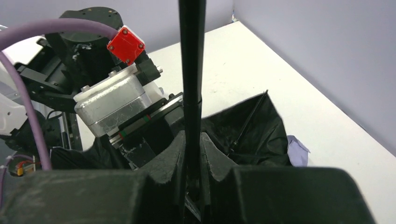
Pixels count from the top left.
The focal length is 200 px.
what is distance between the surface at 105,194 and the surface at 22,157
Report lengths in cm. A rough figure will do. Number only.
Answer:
69
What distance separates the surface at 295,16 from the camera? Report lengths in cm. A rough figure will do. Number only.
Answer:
61
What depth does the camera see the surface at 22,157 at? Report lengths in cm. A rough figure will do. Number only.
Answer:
54
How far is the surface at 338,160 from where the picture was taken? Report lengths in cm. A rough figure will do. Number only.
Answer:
50
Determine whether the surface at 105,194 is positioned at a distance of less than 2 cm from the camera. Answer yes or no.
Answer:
no
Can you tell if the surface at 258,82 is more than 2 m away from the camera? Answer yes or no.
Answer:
no
